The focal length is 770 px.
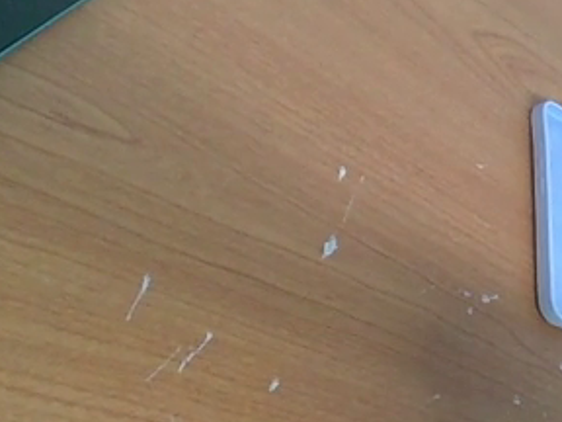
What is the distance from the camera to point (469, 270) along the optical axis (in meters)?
0.407

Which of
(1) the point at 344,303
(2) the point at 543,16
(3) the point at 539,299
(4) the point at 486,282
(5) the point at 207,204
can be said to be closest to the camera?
(5) the point at 207,204

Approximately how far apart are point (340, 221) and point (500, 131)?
0.158 meters

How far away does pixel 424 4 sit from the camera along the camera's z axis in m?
0.440

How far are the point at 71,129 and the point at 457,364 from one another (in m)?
0.217

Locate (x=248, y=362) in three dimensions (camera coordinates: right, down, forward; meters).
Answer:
(-0.012, 0.060, 0.306)

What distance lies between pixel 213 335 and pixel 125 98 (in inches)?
3.73

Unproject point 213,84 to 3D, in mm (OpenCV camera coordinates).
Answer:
(-27, -52, 330)

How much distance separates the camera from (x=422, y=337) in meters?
0.371

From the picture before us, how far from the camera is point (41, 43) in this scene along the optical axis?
0.944 feet

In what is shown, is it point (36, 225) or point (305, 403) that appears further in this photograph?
point (305, 403)

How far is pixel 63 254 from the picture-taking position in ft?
0.892

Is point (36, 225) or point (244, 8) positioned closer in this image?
point (36, 225)

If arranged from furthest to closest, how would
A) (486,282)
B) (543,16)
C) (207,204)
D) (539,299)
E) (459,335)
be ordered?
(543,16)
(539,299)
(486,282)
(459,335)
(207,204)

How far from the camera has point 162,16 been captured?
0.323m

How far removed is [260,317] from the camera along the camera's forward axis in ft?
1.031

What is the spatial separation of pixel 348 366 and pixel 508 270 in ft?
0.471

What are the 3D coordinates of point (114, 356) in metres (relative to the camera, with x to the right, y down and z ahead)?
(-0.057, 0.050, 0.272)

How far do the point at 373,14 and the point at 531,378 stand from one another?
0.221m

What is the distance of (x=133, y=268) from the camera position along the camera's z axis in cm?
28.6

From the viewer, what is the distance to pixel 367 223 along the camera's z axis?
0.367m

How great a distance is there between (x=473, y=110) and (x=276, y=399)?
0.737ft

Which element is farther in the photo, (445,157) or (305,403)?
(445,157)
